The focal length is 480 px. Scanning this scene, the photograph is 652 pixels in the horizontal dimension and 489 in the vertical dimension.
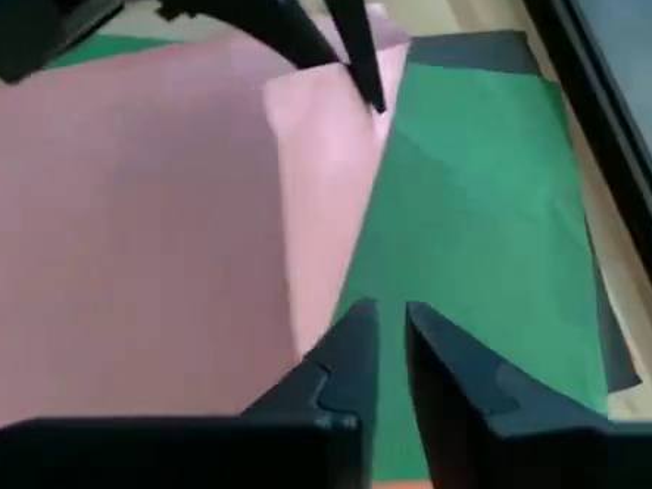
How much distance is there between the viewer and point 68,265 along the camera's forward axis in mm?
233

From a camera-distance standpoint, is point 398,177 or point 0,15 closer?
point 0,15

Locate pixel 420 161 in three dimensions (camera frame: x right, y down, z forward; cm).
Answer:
(5.5, -4.8, 27.4)

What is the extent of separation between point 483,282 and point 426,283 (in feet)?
0.112

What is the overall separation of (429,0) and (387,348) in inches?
8.60

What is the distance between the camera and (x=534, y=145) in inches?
11.40

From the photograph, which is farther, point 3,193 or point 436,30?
point 436,30

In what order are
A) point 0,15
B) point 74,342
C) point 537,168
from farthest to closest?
point 537,168 → point 74,342 → point 0,15

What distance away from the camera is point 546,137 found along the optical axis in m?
0.292

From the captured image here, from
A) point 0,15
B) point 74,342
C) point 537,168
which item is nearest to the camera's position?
point 0,15

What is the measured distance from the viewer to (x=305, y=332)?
0.244m

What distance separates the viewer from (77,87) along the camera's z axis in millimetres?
251

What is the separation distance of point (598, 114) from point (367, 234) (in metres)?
0.168

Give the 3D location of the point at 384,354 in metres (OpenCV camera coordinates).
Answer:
(0.031, 0.057, 0.247)

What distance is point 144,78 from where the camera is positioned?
0.257 m

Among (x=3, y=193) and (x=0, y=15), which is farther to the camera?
(x=3, y=193)

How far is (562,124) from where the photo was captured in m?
0.297

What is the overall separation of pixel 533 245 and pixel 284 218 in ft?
0.478

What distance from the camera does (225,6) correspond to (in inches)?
5.76

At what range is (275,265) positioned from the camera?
0.815ft

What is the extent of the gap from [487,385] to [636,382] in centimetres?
26.1

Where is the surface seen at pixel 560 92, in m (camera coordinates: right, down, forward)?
(0.153, -0.099, 0.301)

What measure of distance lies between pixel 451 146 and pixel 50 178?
0.215 m
